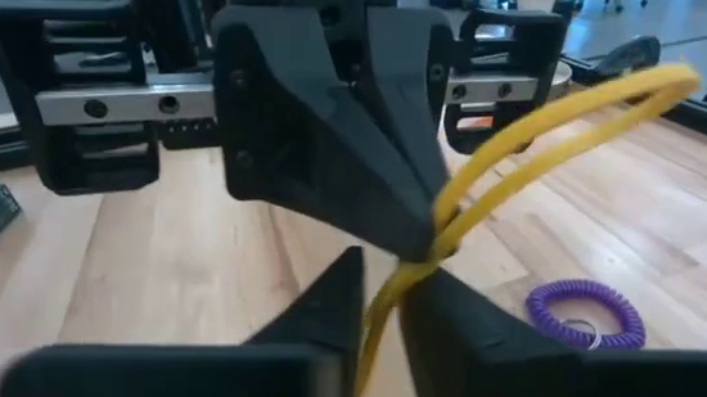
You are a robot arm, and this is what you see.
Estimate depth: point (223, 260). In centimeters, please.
28.0
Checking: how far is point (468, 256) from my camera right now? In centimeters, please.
26.8
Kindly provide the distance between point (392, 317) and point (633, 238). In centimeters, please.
17.1
